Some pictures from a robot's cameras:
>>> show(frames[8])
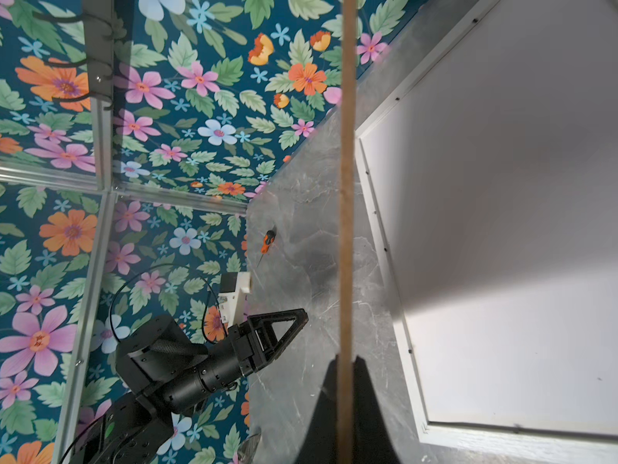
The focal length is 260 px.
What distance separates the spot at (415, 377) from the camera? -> 340 millimetres from the camera.
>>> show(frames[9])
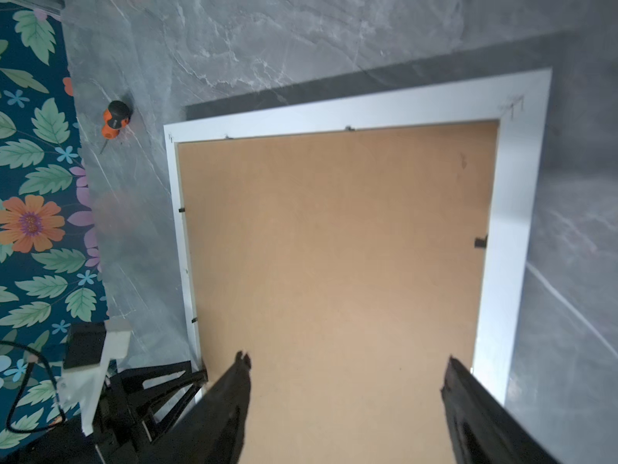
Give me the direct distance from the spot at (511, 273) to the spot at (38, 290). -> Just about 828 millimetres.
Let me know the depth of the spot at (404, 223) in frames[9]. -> 162 millimetres from the camera.
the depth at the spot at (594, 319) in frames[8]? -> I'd estimate 196 millimetres.
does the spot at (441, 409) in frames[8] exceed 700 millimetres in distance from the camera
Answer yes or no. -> No.
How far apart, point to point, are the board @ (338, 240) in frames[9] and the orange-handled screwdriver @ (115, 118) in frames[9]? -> That's roughly 383 millimetres.
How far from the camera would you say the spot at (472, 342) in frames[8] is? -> It's 283 millimetres away.
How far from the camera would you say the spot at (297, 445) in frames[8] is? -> Approximately 576 millimetres.
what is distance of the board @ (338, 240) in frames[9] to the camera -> About 197 millimetres.
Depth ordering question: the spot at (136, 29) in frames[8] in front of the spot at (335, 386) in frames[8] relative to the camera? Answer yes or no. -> No.
